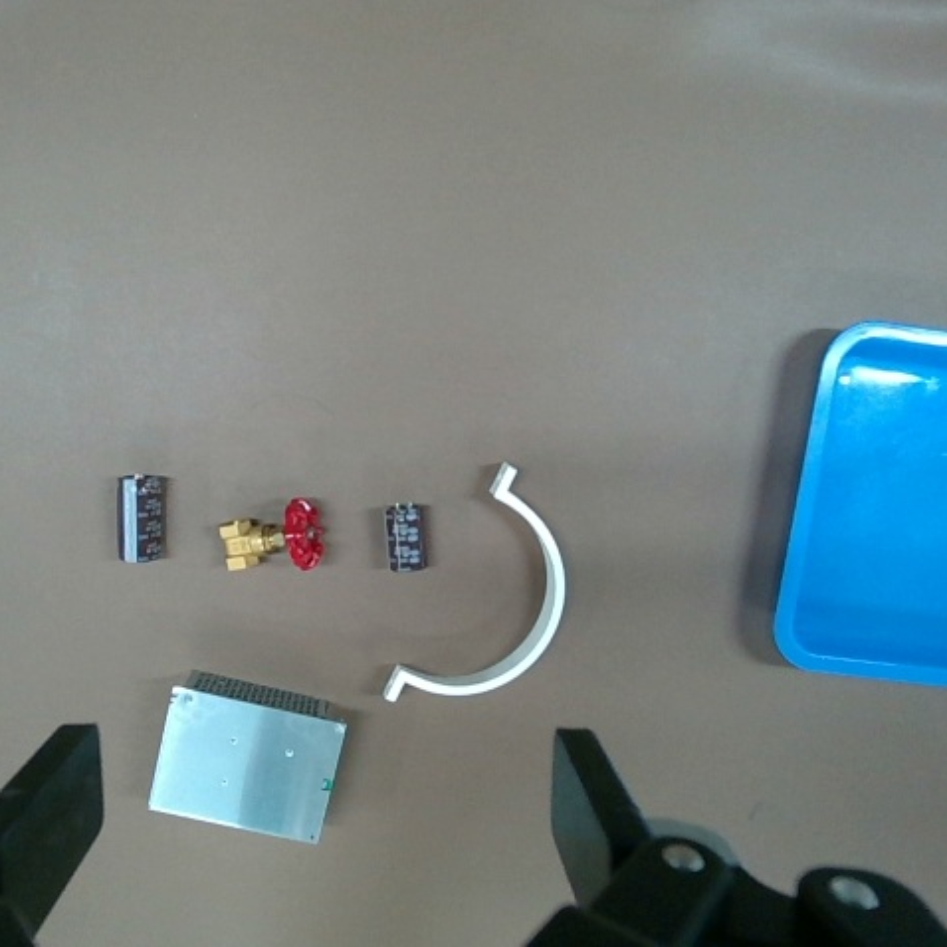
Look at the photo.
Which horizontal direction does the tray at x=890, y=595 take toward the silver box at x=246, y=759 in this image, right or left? left
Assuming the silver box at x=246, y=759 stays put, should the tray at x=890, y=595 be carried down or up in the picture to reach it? down
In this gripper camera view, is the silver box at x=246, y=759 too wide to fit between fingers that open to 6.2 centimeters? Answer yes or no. yes
